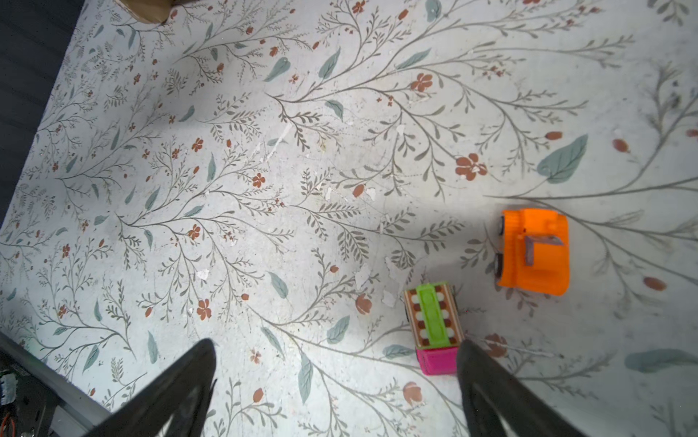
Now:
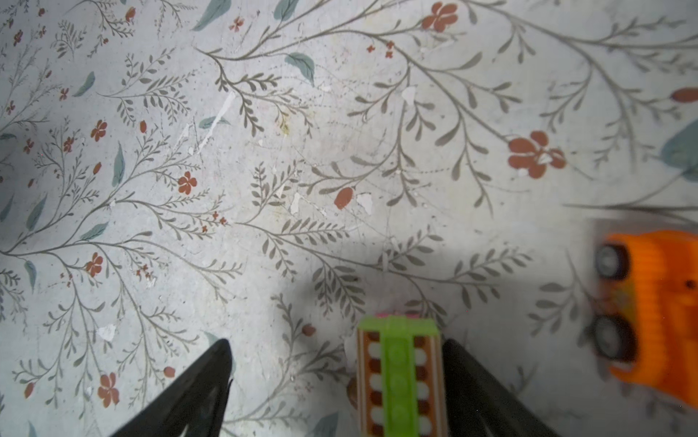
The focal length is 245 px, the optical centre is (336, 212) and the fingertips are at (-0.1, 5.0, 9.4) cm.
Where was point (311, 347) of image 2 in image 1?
[335, 279]
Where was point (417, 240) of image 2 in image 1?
[401, 215]
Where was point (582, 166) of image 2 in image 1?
[495, 174]
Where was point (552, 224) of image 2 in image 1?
[477, 206]
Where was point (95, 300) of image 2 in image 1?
[195, 254]
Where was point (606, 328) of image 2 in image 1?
[496, 260]
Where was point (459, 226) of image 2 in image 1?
[425, 207]
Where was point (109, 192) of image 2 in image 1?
[205, 185]
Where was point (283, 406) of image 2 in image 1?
[317, 313]
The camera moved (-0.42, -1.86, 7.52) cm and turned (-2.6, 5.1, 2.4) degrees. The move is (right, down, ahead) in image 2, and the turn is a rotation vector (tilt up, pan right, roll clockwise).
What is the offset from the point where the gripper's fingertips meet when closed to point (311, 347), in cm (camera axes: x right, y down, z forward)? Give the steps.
Same point in image 1: (335, 279)
Lens distortion: small
Corrected for the turn = (335, 279) rotated by (2.6, -5.1, -2.4) degrees = (316, 268)
Disparity in y = 268 - 347 = -79 px
Pixels from centre = 268 - 212 = 56 px
Depth = (focal length × move down - pixels from centre × move ahead) / disparity = (245 × (-1.86) - 56 × 7.52) / (-79) = (-455.7 - 421.12) / (-79) = -876.82 / (-79) = 11.1 cm
Right of the camera ≈ -1.1 cm
Down from the camera ≈ 5.8 cm
From the fingertips = (right, down, depth) - fingertips = (-1.1, 5.8, 11.1) - (-0.1, 5.0, 9.4) = (-1.0, 0.8, 1.7) cm
Would the fingertips close on that exact spot? maybe
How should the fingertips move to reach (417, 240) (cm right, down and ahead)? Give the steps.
Same point in image 1: (401, 215)
Lens distortion: small
Corrected for the turn = (401, 215) rotated by (2.6, -5.1, -2.4) degrees = (378, 202)
Disparity in x = 378 - 417 = -39 px
Pixels from centre = 378 - 336 = 42 px
Depth = (focal length × move right - pixels from centre × move ahead) / disparity = (245 × (-0.42) - 42 × 7.52) / (-39) = (-102.9 - 315.84) / (-39) = -418.74 / (-39) = 10.7 cm
Right of the camera = (x - centre x) × depth / focal length = (417 - 336) × 10.7 / 245 = 3.5 cm
Down from the camera = (y - centre y) × depth / focal length = (240 - 212) × 10.7 / 245 = 1.2 cm
From the fingertips = (right, down, depth) - fingertips = (3.5, 1.2, 10.7) - (-0.1, 5.0, 9.4) = (3.6, -3.8, 1.3) cm
Would the fingertips close on that exact spot? no
